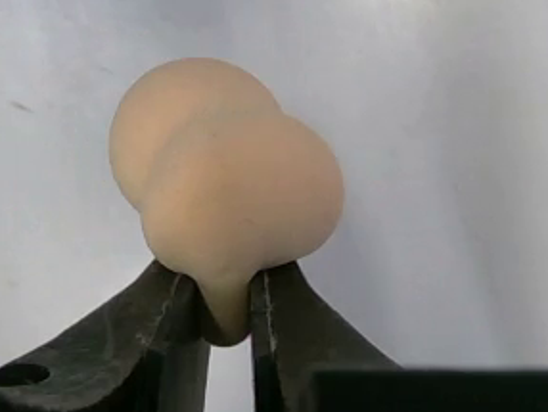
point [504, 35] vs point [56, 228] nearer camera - Point [504, 35]
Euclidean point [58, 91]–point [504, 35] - 0.154 meters
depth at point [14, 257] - 0.282 meters
